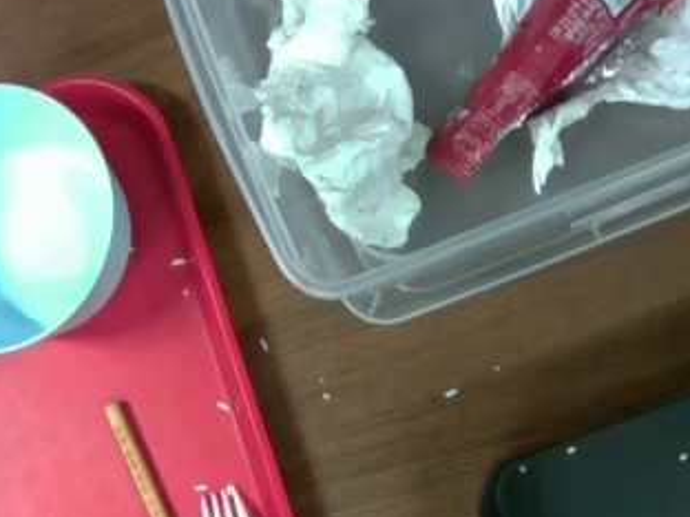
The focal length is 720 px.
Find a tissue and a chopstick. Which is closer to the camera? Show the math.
Tissue: at (343, 133), depth: about 29.3 cm
Chopstick: at (116, 416), depth: about 34.7 cm
Compare the depths: 29.3 < 34.7
Answer: tissue
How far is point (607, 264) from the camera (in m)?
0.319
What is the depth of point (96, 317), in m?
0.352
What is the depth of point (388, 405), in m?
0.331
